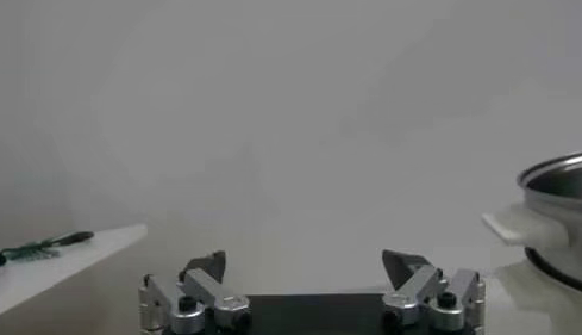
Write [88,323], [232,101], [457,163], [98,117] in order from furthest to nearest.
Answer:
[88,323] → [98,117] → [232,101] → [457,163]

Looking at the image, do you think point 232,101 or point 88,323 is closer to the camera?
point 232,101

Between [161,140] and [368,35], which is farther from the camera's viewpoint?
[161,140]

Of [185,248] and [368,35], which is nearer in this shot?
[368,35]

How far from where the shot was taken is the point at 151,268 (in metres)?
0.809

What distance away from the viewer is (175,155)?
769 millimetres

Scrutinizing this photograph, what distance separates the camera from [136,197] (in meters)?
0.794

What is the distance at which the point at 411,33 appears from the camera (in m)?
0.667

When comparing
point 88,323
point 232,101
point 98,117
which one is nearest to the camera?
point 232,101

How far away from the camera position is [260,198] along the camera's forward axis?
2.457 feet

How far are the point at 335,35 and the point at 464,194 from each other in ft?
1.168

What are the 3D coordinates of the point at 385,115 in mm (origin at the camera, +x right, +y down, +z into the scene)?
(164, -91, 691)

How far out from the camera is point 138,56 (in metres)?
0.761

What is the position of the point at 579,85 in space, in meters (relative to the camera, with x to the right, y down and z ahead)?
(0.457, -0.130, 0.630)

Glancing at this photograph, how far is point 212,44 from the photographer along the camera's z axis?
732mm

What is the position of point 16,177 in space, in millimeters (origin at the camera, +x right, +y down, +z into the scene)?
(-604, 21, 840)

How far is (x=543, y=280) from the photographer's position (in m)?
0.336

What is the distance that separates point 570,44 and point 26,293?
82.6 cm

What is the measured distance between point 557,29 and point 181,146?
67.4 cm

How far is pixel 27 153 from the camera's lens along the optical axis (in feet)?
2.718

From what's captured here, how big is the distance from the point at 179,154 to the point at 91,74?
247 mm

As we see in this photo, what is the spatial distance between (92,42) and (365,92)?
55.0 centimetres

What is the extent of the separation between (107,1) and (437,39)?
24.56 inches
